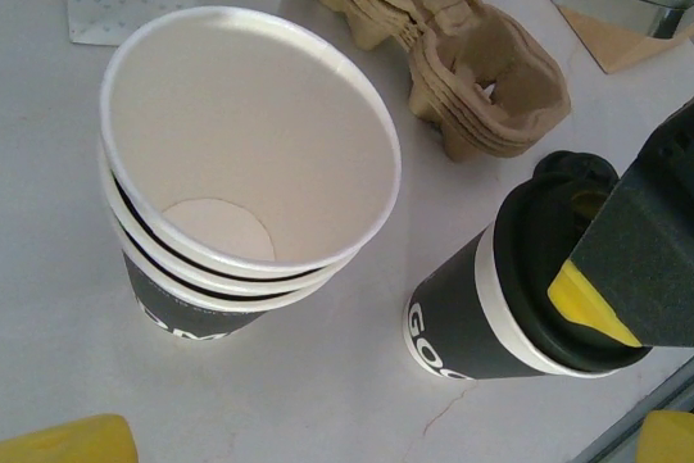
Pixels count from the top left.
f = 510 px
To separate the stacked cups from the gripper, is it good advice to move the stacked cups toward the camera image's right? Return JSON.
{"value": "no"}
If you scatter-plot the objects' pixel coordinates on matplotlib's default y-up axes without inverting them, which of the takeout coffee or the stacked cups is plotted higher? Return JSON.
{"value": "the takeout coffee"}
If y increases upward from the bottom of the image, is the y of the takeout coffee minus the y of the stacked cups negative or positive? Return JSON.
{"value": "negative"}
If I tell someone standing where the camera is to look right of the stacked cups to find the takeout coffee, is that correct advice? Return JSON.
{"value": "yes"}
